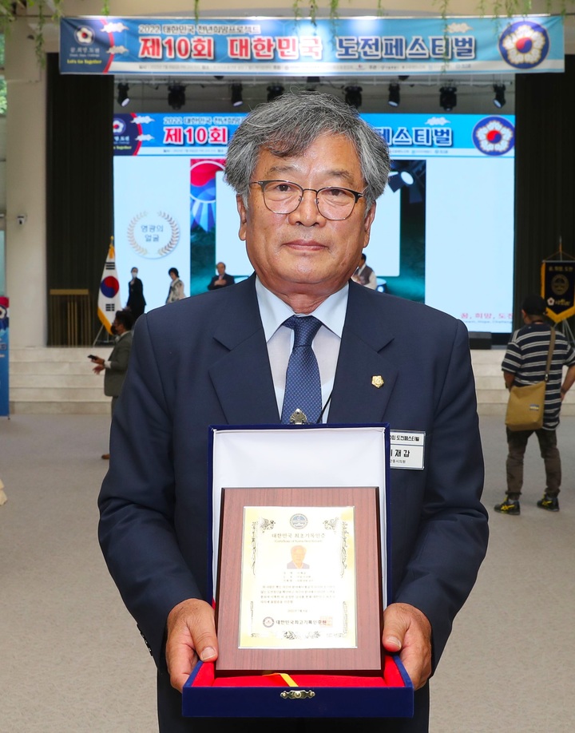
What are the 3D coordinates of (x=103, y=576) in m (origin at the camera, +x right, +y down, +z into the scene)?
(-0.99, 1.13, 4.79)

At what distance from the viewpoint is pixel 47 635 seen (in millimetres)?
3885

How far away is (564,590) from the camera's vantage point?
4.63m

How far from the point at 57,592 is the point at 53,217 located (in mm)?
12771

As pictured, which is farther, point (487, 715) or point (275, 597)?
point (487, 715)

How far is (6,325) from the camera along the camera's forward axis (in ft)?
39.3

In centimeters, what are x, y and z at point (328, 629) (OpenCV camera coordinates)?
(5, 33, 112)

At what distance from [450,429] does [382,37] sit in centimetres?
1044

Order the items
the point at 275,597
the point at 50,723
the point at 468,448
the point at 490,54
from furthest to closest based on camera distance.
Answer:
the point at 490,54 > the point at 50,723 > the point at 468,448 > the point at 275,597

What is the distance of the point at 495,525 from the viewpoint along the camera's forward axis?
6.09 m

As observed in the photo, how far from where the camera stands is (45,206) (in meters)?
16.2

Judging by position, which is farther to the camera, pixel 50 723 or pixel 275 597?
pixel 50 723

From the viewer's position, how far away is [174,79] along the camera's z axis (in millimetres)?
16375

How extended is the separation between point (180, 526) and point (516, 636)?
2.90 meters

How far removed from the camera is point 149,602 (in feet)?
4.21

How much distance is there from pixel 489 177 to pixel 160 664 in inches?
614

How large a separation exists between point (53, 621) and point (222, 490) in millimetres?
3193

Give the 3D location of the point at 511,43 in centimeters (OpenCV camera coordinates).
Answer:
(271, -391, 1078)

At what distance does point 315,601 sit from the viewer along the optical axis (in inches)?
44.7

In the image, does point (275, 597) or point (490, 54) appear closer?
point (275, 597)

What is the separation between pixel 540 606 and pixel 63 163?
45.5 feet

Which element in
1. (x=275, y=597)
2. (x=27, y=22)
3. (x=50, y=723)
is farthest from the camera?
(x=27, y=22)

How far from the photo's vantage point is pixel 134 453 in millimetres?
1415
